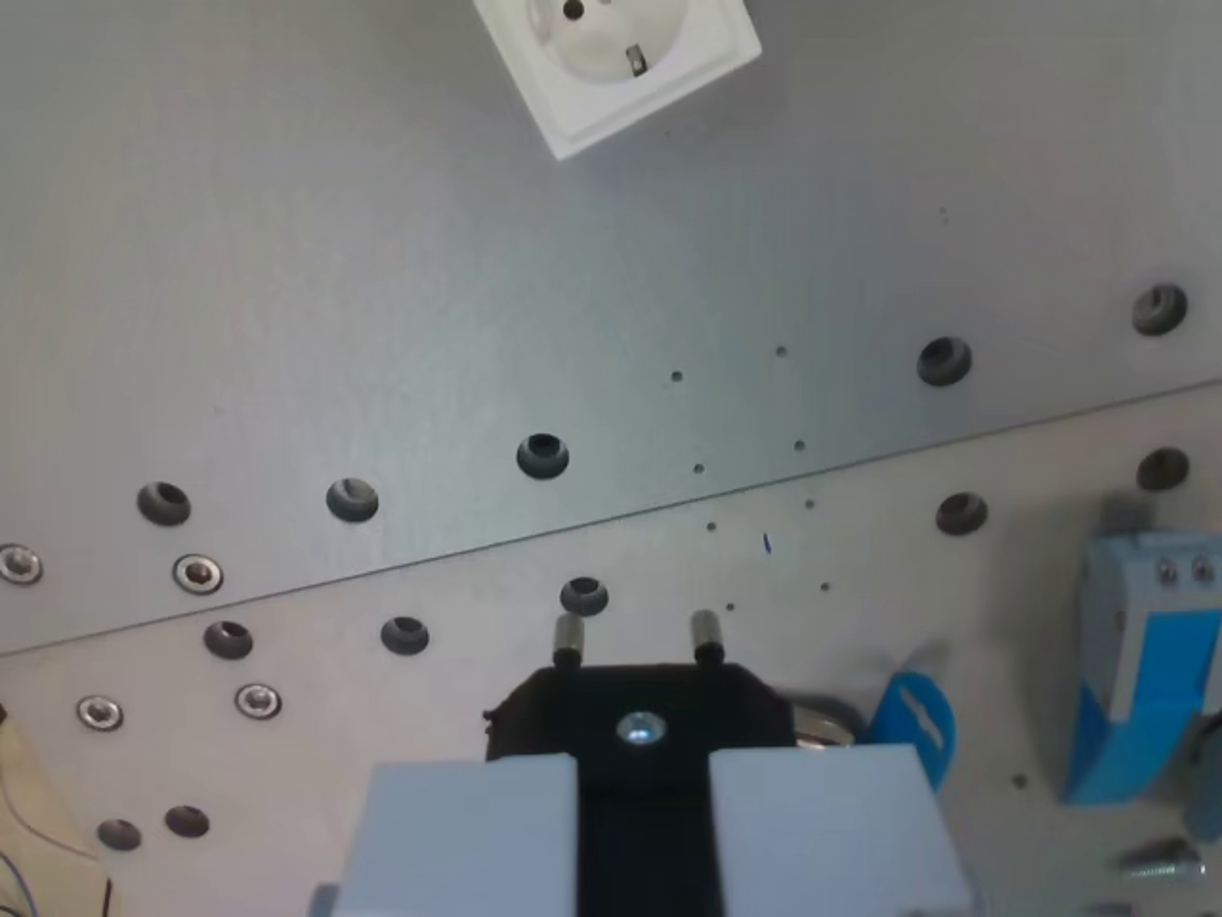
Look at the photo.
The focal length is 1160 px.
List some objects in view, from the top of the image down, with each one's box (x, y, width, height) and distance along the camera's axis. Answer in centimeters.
white power socket: [475, 0, 287, 159], 30.7 cm
metal bolt: [0, 544, 44, 41], 42.2 cm
metal bolt: [174, 554, 49, 40], 42.7 cm
metal bolt: [235, 684, 48, 36], 45.6 cm
metal bolt: [76, 695, 48, 37], 45.5 cm
metal bolt: [1119, 839, 88, 42], 50.6 cm

